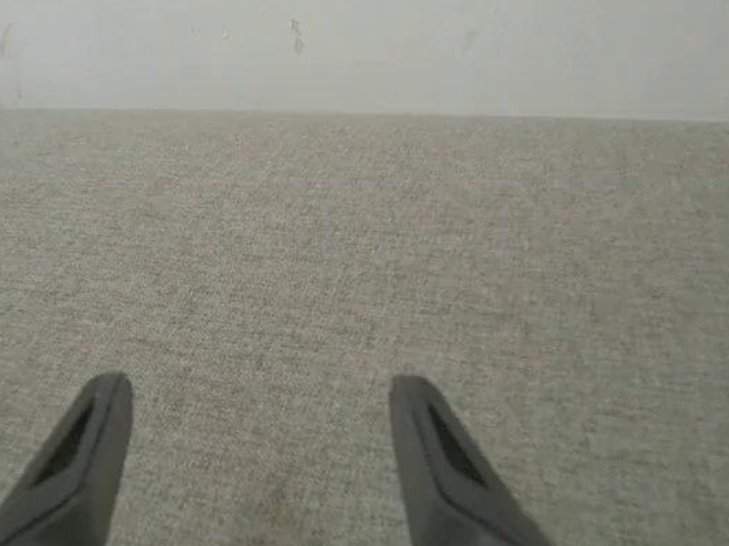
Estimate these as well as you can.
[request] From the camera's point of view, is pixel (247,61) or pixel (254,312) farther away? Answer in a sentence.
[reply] Pixel (247,61) is more distant.
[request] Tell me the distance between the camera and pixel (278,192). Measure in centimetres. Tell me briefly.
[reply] Roughly 23.1 cm.
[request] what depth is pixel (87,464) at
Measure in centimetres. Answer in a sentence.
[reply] I'd say 8.1 cm.
